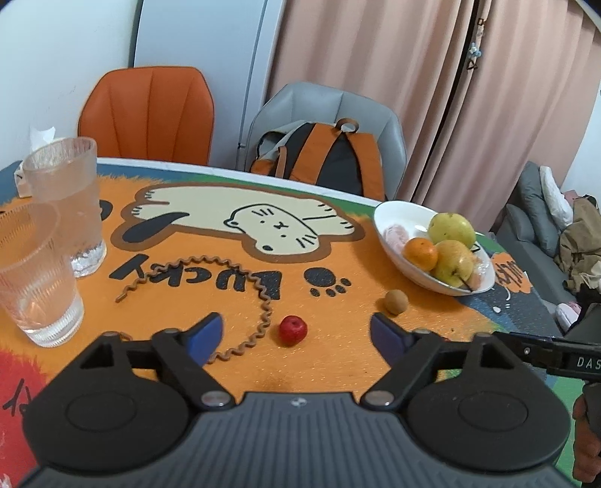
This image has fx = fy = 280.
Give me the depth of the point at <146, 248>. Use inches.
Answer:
The point at <146, 248> sits about 10.9 inches away.
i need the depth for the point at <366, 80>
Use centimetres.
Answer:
I'd estimate 121.4 centimetres.
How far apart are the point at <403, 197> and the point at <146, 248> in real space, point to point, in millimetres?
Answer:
About 1589 millimetres.
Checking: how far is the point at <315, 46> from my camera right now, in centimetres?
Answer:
That's 113.0 centimetres.
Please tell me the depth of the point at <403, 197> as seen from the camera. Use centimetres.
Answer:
Somewhere near 160.3 centimetres.
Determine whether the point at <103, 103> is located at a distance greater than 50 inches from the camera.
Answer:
No.
